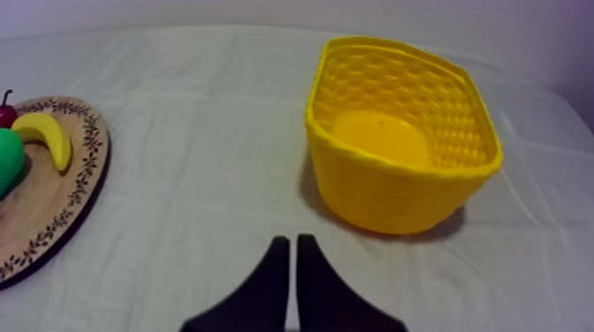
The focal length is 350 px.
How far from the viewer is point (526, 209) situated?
374mm

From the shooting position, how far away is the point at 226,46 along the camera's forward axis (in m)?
0.55

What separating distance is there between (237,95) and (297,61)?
0.455 feet

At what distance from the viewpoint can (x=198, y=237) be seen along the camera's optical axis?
29.5 cm

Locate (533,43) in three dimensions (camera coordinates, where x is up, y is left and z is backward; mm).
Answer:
(271, -494, -596)

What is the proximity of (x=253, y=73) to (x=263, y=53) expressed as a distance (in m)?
0.07

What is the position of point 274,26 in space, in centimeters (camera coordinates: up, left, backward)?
(26.8, 6.1, -61.1)

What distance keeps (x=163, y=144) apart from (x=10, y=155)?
0.19m

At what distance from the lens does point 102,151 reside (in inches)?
13.05

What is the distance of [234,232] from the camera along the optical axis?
0.997 ft

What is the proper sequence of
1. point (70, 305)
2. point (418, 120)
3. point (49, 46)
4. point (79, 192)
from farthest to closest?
point (49, 46), point (418, 120), point (79, 192), point (70, 305)

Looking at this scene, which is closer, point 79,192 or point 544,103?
point 79,192

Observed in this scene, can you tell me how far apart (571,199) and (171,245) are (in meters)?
0.53

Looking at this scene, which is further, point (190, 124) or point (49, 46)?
point (49, 46)

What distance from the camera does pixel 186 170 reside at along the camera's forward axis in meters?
0.35

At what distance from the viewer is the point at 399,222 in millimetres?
300

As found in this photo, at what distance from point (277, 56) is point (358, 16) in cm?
18.7

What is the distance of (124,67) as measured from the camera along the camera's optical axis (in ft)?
1.55

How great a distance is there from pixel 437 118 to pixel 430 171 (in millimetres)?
200

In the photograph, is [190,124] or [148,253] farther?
[190,124]

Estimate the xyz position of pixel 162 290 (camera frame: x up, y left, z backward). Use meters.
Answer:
(-0.102, 0.119, -0.252)

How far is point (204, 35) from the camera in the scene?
56.9 centimetres

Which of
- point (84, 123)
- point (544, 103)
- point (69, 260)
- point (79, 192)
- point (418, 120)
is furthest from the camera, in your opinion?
point (544, 103)
